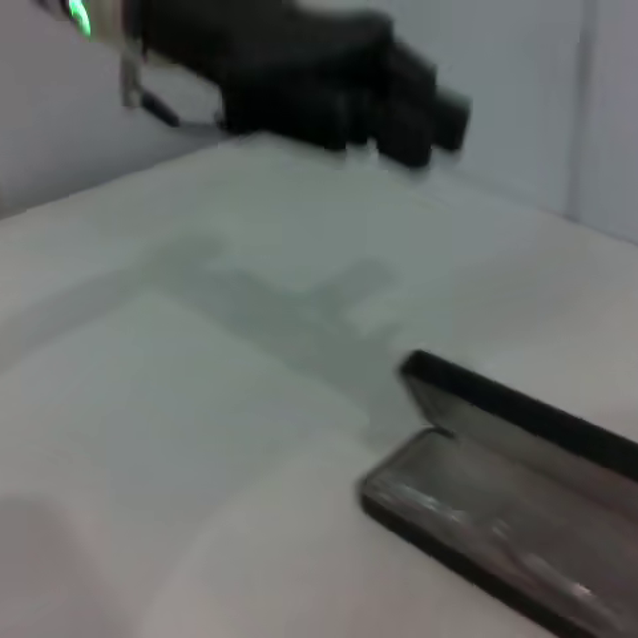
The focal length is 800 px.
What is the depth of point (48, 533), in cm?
45.0
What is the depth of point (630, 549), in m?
0.401
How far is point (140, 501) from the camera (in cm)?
45.7
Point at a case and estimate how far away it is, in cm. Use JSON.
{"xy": [576, 524], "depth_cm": 41.2}
